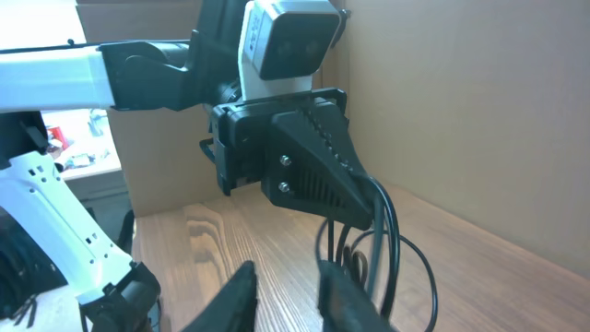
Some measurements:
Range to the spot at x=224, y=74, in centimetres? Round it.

Approximately 25 centimetres

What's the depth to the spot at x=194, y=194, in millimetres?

Approximately 966 millimetres

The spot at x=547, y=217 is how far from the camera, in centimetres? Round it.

Approximately 60 centimetres

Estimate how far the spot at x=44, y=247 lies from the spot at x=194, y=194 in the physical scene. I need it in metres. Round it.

Approximately 0.61 metres

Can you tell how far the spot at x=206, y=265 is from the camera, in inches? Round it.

Approximately 27 inches

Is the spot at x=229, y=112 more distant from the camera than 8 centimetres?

Yes

